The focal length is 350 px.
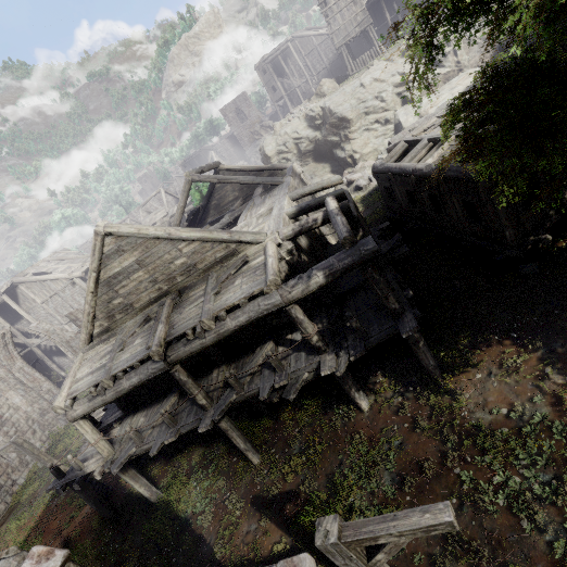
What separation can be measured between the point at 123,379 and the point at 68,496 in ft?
40.1

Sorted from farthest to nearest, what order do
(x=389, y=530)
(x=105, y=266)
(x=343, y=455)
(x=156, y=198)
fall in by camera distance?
1. (x=156, y=198)
2. (x=105, y=266)
3. (x=343, y=455)
4. (x=389, y=530)

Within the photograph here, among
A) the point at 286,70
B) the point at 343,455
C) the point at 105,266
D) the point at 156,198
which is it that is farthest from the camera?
the point at 156,198

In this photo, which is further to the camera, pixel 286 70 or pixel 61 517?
pixel 286 70

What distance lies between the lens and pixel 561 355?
8.40 metres

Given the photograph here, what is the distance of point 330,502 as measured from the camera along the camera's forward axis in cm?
873

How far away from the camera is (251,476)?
38.7 feet

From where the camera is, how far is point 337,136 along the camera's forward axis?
29.2 metres

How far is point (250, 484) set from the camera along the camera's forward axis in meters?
11.5

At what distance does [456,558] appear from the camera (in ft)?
22.0

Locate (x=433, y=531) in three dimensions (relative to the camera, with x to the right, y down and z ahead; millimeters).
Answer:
(1537, 2536, 3416)

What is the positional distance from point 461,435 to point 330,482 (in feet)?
12.6

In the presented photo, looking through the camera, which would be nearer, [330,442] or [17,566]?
[17,566]

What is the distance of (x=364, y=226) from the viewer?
13.2 metres

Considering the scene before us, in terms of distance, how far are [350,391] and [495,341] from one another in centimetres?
453

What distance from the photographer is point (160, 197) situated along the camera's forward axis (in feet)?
239

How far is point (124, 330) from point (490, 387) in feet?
39.2

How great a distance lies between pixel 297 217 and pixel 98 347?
29.6 ft

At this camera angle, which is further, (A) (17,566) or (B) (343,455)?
(B) (343,455)

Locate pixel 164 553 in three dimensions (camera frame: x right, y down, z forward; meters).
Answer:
(-3.90, 8.88, 11.42)

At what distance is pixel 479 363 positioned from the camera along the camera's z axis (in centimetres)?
944

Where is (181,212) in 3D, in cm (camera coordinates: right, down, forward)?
(-587, -413, 2064)

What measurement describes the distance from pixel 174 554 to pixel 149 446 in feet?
11.5
